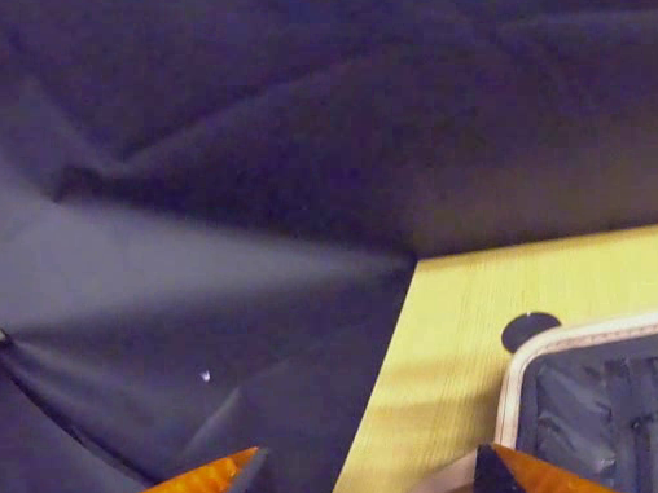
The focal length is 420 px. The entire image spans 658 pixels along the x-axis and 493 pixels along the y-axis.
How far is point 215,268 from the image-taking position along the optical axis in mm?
426

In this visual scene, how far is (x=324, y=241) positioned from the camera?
410mm

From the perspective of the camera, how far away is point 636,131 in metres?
0.23

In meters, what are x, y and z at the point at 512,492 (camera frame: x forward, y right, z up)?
(0.092, 0.050, -0.079)

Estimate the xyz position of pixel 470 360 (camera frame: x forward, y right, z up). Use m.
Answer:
(0.345, 0.124, -0.115)

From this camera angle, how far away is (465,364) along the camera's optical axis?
1.132 ft

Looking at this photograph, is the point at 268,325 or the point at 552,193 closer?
the point at 552,193

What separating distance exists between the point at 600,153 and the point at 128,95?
35.8 cm

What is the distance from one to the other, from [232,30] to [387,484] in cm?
38.2

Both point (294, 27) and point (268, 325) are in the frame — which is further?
point (268, 325)

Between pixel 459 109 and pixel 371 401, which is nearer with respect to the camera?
pixel 459 109

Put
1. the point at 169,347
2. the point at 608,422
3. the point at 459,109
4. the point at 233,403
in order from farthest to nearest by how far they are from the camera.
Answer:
1. the point at 233,403
2. the point at 169,347
3. the point at 459,109
4. the point at 608,422

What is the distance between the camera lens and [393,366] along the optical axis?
1.270 feet

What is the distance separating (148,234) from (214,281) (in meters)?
0.09

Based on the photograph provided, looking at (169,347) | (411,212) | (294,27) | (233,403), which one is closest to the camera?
(294,27)

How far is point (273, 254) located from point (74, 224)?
8.45 inches

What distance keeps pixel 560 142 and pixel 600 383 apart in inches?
7.45

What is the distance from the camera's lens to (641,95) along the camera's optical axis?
202 mm

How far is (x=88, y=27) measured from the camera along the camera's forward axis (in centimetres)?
23.5

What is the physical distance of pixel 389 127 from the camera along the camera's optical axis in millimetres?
279

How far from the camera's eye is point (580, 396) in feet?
0.68

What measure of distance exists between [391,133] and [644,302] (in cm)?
27.8

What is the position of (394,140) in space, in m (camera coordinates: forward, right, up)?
(0.288, 0.045, 0.086)
